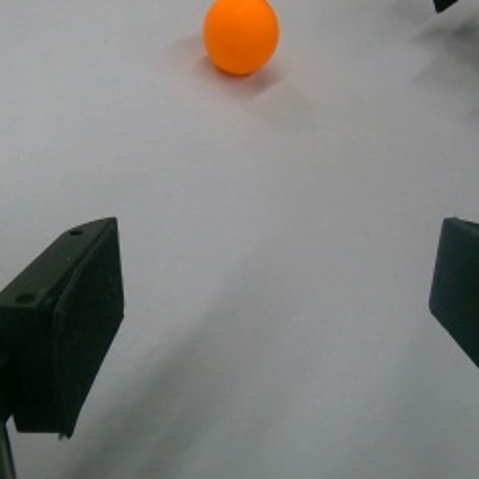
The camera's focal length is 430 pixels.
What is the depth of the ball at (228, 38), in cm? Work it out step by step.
True span: about 3.9 cm
Opposite edges: (202, 38), (278, 38)
Apparent span = 278 - 202 = 76 px
Depth = focal length * true span / apparent span = 430 * 3.9 / 76 = 22.1 cm
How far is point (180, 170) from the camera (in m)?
0.19
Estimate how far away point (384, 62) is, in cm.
27.9
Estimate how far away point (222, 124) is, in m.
0.21
